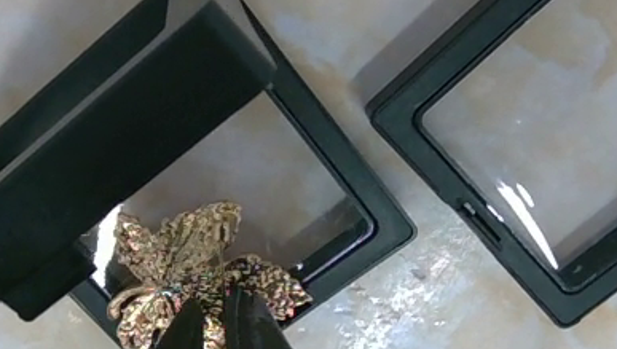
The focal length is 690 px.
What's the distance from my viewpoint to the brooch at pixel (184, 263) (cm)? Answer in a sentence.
The camera is separated from the brooch at pixel (184, 263) by 14.9 cm.
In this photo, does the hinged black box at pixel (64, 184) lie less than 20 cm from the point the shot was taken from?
Yep
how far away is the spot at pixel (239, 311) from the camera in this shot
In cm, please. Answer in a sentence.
The distance from the camera to the spot at pixel (239, 311) is 13.8 cm.
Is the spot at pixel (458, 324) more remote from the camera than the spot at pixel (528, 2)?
Yep
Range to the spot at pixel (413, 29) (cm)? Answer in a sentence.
Relative to the camera, the spot at pixel (413, 29) sits at a depth of 14.9 cm.
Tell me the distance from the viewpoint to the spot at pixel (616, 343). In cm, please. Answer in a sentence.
Looking through the camera, the spot at pixel (616, 343) is about 17.7 cm away.
